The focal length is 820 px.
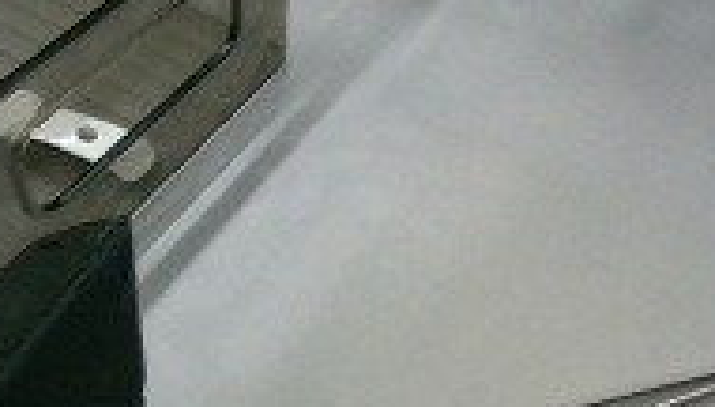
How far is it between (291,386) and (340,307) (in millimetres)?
28

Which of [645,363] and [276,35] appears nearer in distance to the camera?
[645,363]

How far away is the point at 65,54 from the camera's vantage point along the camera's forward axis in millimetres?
183

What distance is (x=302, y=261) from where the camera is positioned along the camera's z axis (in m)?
0.24

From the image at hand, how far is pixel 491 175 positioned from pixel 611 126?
52 mm

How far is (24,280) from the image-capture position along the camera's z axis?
0.271 ft

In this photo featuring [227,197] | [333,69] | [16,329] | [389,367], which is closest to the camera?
[16,329]

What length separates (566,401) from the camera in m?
0.22

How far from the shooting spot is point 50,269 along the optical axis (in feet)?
0.28

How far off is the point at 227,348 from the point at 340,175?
6.9cm

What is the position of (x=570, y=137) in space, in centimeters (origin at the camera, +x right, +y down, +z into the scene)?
(7.3, -2.3, 28.0)

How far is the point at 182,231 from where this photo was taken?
24.5cm

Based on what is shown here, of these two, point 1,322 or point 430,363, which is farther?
point 430,363

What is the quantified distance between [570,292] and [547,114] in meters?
0.07

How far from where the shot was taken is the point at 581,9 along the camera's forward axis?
1.060 ft

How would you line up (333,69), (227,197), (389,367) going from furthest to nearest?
(333,69), (227,197), (389,367)

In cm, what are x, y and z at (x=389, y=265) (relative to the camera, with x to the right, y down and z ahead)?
(1.0, 1.8, 24.3)

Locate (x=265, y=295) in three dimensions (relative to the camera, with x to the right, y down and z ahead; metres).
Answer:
(-0.026, 0.026, 0.234)

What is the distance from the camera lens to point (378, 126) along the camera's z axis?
0.28 m

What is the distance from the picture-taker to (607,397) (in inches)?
8.73

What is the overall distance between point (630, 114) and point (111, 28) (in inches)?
7.20

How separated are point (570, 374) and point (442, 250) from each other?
52mm

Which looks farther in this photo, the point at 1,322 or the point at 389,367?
the point at 389,367
